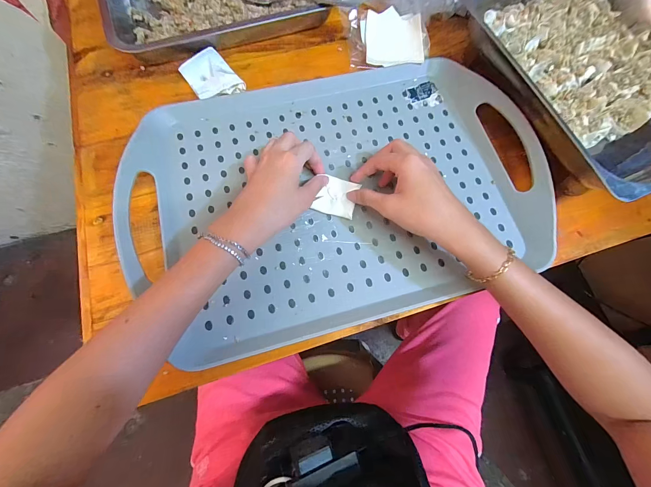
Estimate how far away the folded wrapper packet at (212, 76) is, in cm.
38.0
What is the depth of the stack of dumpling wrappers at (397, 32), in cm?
40.2
